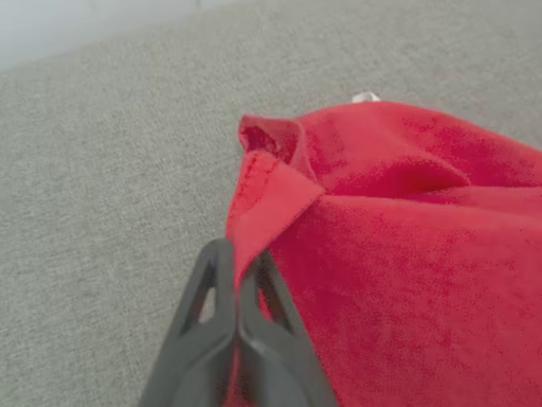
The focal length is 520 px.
Query: Tell me the distance from the viewpoint to the surface at [434, 60]. Give it in centimeters. Roughly is fine.
Result: 25 cm
Query: Quick one: depth of the surface at [337, 72] (centimeters)? Roughly is fine.
Result: 25 cm
Query: Find the distance between the surface at [339, 49] and the camera. Give it in centimeters. Roughly is fine.
Result: 26 cm
Query: what is distance of the surface at [87, 293] to the camera
Give it in centimeters. Roughly is fine.
Result: 17 cm
Query: Tell me the distance between the camera and the surface at [518, 174]. Give it in centimeters. Roughly is fine.
Result: 19 cm
Query: Depth estimate for the surface at [445, 153], please. Give it in centimeters. Roughly is fine.
Result: 20 cm
Query: The surface at [28, 371]: less than 10 cm from camera? (yes/no)
Result: no
